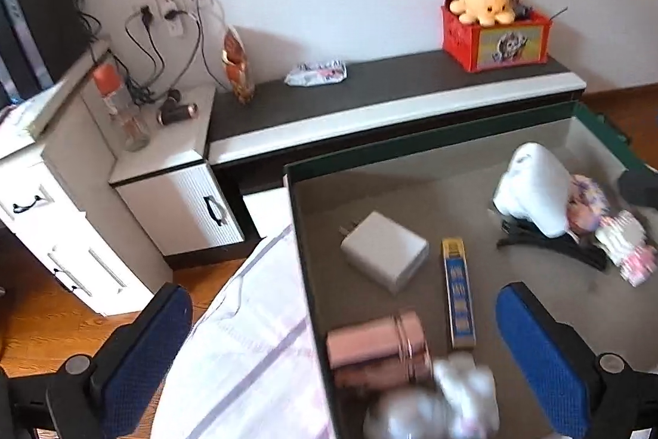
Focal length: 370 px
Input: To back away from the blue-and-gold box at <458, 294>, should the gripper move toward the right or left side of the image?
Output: left
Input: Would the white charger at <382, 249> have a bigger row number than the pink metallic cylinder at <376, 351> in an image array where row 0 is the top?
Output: no
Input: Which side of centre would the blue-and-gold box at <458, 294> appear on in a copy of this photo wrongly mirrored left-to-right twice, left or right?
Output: right
